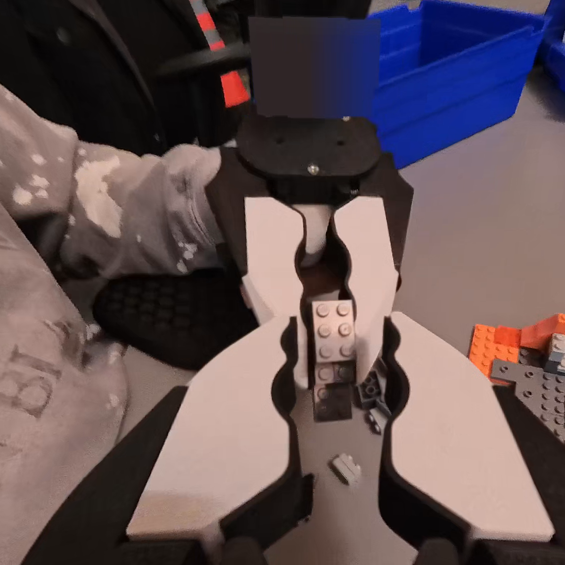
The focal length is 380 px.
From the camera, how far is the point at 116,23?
979mm

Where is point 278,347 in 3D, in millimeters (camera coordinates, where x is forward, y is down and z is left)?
(108, 20, 0)

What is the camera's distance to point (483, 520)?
53 mm

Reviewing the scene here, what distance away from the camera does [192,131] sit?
99.7cm

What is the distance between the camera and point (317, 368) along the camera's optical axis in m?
0.150

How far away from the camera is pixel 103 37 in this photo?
0.888 meters

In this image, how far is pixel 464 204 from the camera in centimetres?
39.1

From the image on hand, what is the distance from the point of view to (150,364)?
1.046 feet

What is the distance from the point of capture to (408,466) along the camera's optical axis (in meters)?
0.065

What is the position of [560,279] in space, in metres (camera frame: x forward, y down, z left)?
(0.289, -0.001, -0.234)

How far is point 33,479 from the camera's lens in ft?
0.722

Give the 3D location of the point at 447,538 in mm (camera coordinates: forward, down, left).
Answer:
(55, 44, -28)
